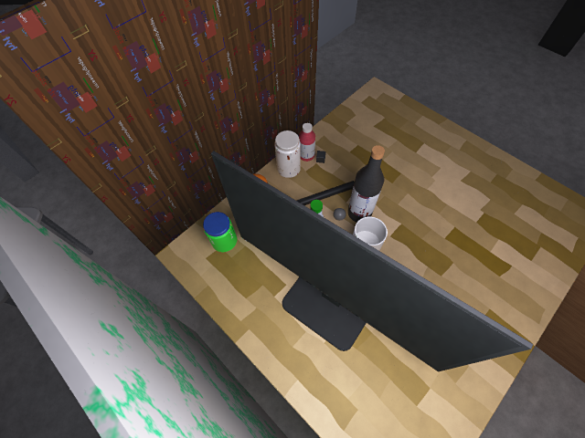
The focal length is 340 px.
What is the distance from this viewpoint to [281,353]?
894mm

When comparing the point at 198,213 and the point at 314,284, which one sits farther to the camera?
the point at 198,213

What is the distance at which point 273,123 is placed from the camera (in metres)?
1.640

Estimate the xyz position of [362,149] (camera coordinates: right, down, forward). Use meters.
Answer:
(0.245, -0.245, 1.209)

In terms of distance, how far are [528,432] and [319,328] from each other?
1.272 m

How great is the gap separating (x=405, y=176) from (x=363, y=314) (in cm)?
53.9

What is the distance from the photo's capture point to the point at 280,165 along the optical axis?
3.637 ft

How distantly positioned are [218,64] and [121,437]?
112.3 centimetres

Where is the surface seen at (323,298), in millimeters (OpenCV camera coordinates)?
(84, 220, 950)

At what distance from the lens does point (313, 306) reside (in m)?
0.941

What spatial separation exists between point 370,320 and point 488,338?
320mm

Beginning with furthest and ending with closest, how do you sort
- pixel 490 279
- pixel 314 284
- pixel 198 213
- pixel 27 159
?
pixel 27 159 → pixel 198 213 → pixel 490 279 → pixel 314 284

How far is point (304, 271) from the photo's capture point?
2.771 ft

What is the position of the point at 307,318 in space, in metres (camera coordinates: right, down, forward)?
(0.040, 0.269, 0.925)

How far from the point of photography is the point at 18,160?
2.068 meters

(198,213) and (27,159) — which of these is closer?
(198,213)

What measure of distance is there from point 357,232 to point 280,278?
10.78 inches

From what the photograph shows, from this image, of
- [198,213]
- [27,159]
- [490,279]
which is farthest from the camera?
[27,159]

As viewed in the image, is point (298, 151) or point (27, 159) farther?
point (27, 159)

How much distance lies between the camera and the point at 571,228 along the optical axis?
1.044 metres

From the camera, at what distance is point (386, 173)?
3.794ft

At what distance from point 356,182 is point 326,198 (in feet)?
0.679

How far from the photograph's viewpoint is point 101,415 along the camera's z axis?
1.106ft
